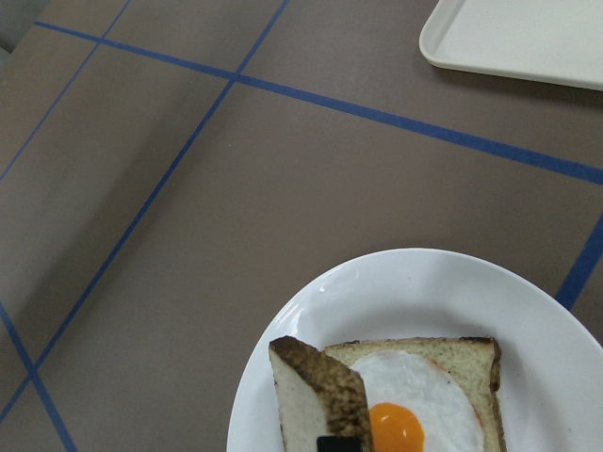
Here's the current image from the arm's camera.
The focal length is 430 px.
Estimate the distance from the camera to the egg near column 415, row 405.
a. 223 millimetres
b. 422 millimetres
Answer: a. 223 millimetres
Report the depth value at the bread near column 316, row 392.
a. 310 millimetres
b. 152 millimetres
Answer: b. 152 millimetres
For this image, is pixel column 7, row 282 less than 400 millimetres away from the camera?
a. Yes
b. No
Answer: b. No
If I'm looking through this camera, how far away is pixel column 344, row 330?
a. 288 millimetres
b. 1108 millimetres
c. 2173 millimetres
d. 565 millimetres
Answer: a. 288 millimetres
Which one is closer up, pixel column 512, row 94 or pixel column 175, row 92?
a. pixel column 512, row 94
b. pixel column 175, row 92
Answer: a. pixel column 512, row 94
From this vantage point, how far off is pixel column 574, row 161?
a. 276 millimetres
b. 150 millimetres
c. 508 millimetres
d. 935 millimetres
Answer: a. 276 millimetres
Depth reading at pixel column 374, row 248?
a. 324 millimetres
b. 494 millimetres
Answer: a. 324 millimetres
